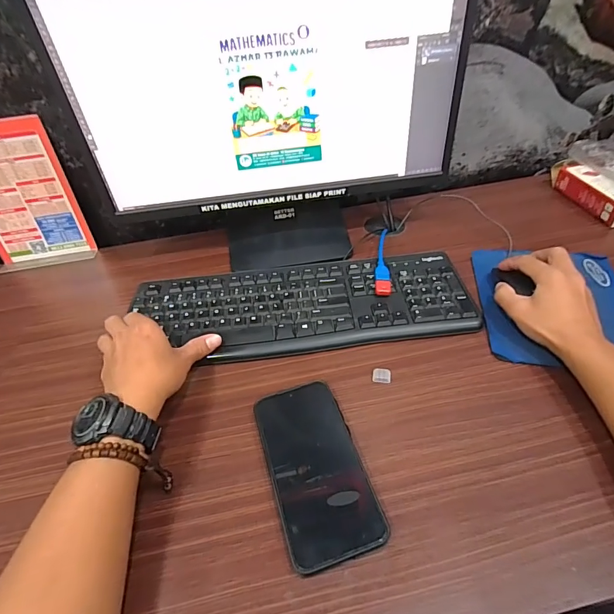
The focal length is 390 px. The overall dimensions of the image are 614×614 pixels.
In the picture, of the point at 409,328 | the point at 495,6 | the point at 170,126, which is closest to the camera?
the point at 409,328

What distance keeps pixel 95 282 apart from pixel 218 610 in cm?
52.3

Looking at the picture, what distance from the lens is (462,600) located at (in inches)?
10.89

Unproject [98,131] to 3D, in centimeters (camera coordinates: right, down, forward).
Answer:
(-26.4, -22.2, 49.3)

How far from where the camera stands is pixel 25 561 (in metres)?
0.251

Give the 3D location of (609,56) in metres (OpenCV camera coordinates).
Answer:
(0.505, -0.418, 0.649)

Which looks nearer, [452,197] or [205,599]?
[205,599]

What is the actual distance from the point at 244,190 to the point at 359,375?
312 mm

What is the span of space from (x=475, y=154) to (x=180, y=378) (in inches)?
25.92

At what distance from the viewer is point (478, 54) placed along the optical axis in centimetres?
60.9

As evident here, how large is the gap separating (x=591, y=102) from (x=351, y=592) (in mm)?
855

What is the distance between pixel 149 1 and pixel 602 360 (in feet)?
1.915

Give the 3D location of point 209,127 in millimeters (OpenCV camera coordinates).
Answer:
(-126, -234, 505)

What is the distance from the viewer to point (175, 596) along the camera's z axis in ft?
0.957

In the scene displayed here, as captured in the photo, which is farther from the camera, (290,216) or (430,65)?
(290,216)

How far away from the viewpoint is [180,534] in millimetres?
323

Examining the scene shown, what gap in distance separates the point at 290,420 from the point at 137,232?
19.84 inches

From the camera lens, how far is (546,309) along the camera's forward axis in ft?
1.339

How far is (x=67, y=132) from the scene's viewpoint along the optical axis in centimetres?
57.6

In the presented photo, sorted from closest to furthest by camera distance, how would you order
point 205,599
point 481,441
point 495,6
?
point 205,599 < point 481,441 < point 495,6

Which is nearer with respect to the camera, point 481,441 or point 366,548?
point 366,548

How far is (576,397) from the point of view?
0.385m

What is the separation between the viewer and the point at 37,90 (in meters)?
0.536
